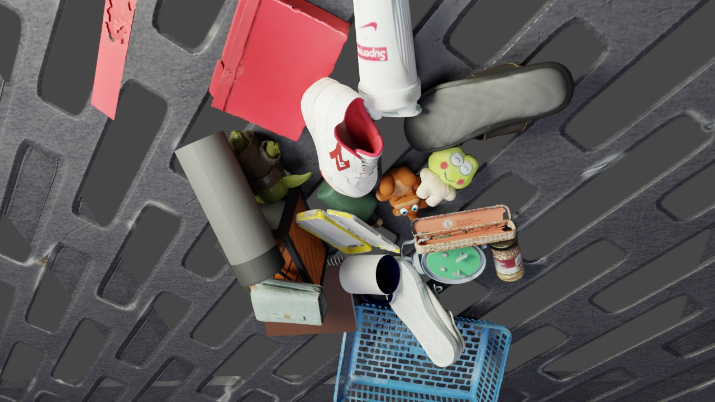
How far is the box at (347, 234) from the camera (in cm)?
96.2
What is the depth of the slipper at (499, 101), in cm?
79.6
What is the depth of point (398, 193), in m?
0.901
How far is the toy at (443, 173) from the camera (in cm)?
88.7
